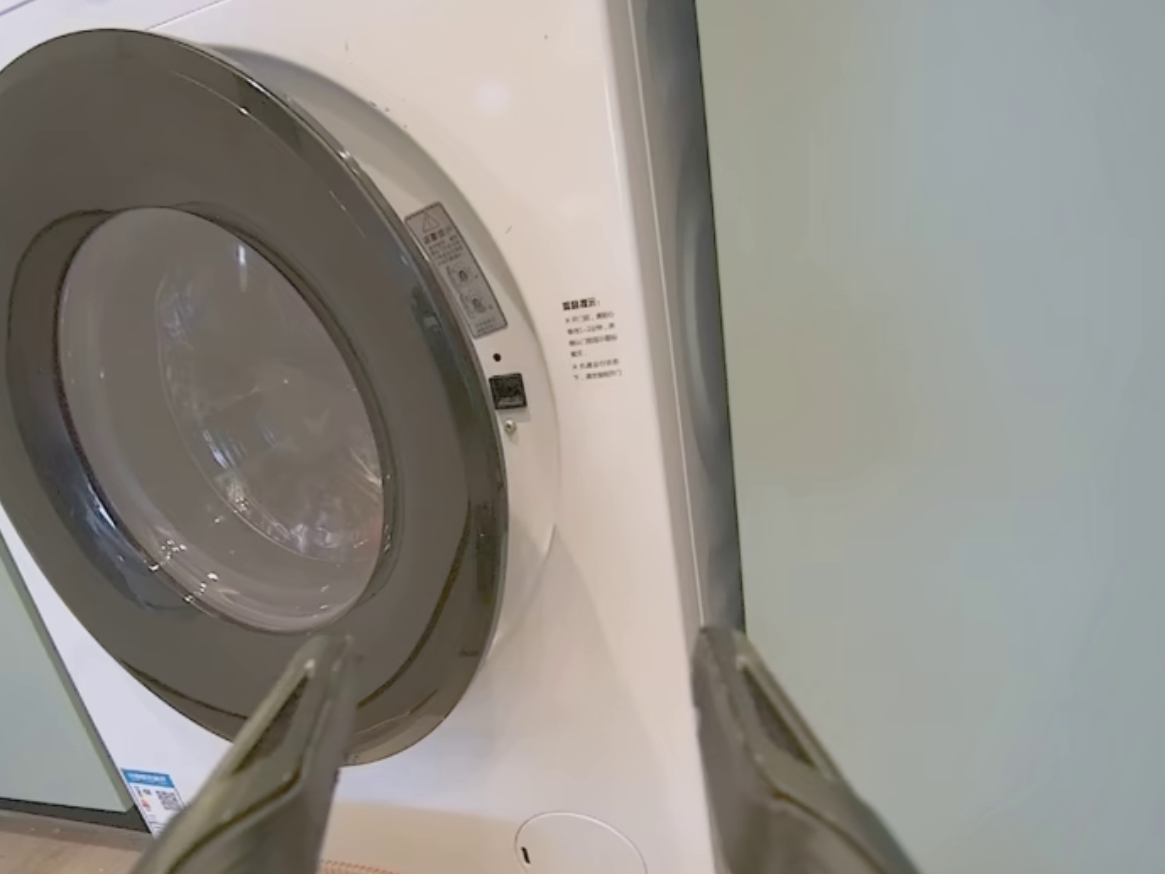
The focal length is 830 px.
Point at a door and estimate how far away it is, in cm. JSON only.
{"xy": [435, 423], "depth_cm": 48.0}
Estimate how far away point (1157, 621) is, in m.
0.464
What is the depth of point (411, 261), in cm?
42.6
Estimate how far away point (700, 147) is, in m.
0.440
